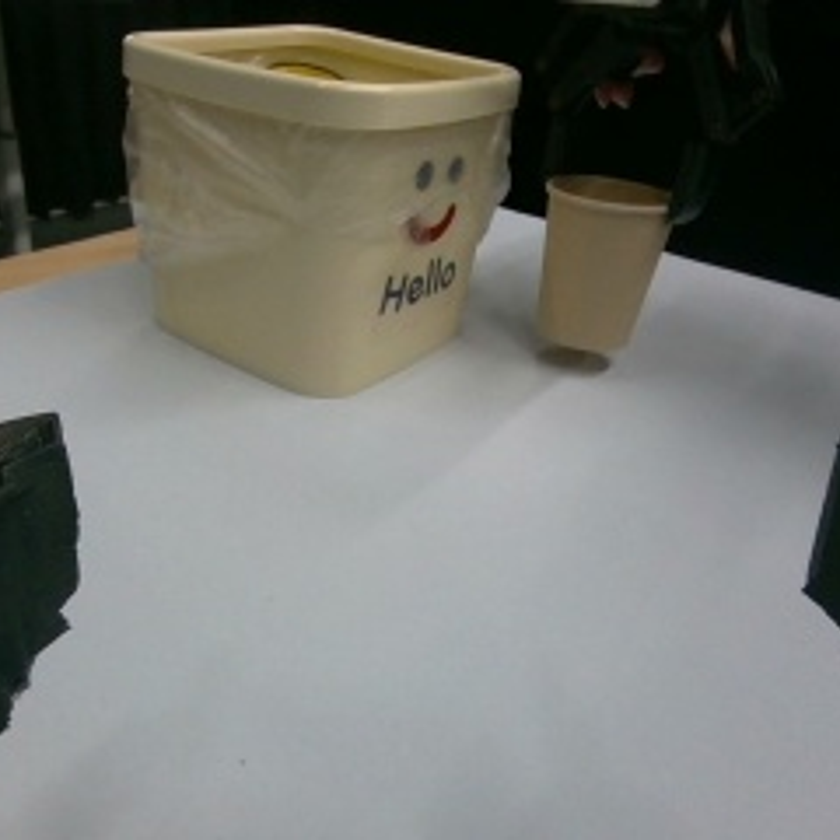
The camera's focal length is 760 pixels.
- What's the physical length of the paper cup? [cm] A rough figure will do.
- I'd put the paper cup at 10 cm.
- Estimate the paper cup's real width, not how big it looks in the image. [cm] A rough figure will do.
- That'd be about 6 cm.
